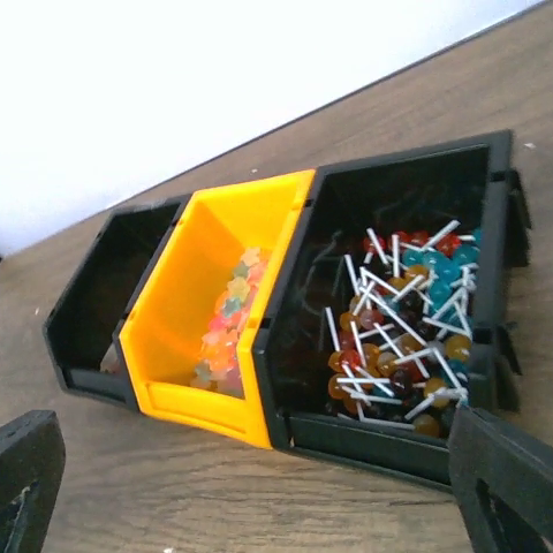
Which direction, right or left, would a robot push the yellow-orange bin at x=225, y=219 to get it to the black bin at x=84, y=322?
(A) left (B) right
A
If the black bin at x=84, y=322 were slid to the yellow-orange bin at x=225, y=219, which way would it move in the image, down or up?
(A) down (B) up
B
